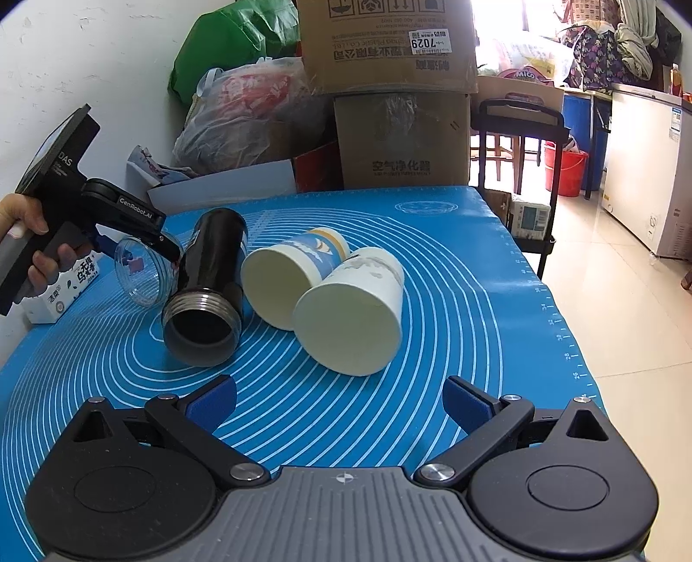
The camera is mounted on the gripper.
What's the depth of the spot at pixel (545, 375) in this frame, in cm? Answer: 18.8cm or so.
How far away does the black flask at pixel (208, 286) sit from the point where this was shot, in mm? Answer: 231mm or so.
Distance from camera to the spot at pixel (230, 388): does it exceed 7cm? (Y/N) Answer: Y
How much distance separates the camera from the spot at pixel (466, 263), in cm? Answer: I'd estimate 31.0cm.
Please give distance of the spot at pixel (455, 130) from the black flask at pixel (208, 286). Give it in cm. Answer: Looks like 48.6cm.
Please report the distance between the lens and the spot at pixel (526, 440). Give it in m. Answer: The depth is 0.082m.
